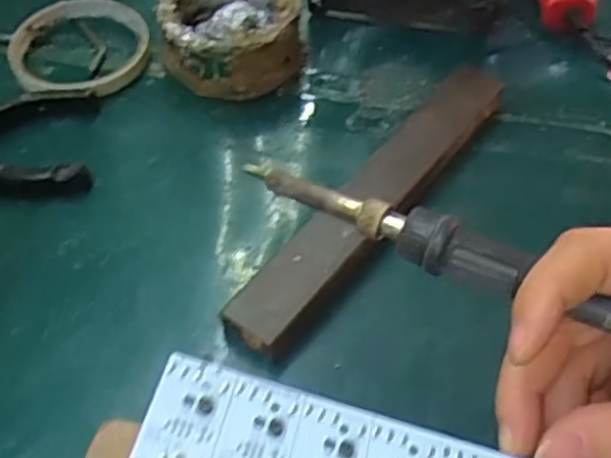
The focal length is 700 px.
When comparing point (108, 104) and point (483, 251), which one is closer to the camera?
point (483, 251)

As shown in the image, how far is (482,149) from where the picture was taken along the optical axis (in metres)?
0.381

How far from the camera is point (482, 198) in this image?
1.222 feet

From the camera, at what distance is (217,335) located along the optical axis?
313 mm

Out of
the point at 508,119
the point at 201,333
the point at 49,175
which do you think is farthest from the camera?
the point at 508,119

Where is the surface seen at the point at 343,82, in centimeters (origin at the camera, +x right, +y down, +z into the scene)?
(2.3, -8.9, 42.5)

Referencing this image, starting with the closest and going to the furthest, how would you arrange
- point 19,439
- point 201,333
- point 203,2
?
1. point 19,439
2. point 201,333
3. point 203,2

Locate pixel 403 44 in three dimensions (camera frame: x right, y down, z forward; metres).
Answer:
(0.062, -0.117, 0.444)

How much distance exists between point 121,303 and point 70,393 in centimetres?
4.8

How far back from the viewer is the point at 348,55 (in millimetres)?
445

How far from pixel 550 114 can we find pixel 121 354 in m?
0.267

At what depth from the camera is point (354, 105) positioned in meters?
0.407

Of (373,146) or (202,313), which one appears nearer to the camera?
(202,313)

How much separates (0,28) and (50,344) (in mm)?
256

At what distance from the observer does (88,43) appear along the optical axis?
44.6 cm

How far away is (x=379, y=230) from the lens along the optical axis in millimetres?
235

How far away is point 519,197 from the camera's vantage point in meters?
0.372

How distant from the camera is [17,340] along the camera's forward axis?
0.312m

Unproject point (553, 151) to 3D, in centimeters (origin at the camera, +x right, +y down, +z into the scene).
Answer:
(13.6, -4.3, 38.3)

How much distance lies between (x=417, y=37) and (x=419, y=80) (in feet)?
0.141

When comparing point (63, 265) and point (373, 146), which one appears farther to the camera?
point (373, 146)

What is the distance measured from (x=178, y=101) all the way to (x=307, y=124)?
7.8 cm

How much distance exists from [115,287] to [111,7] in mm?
215
